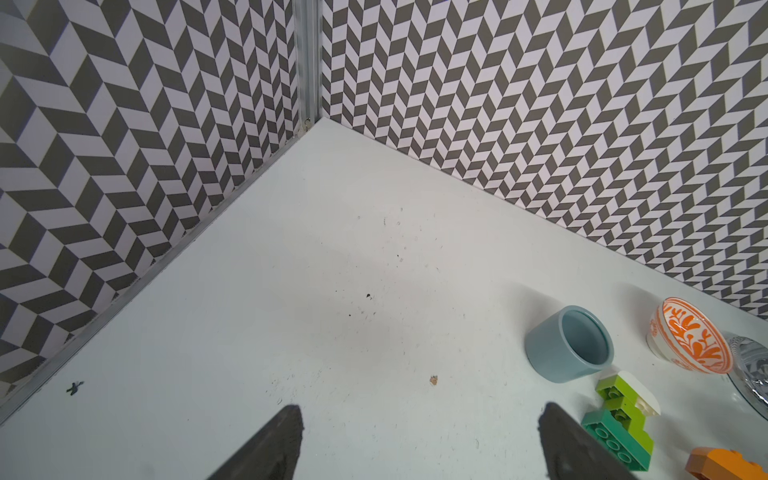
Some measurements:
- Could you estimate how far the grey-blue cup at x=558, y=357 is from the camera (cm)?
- About 32.5 centimeters.
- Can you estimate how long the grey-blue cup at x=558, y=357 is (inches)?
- Around 3.9 inches, longest side.
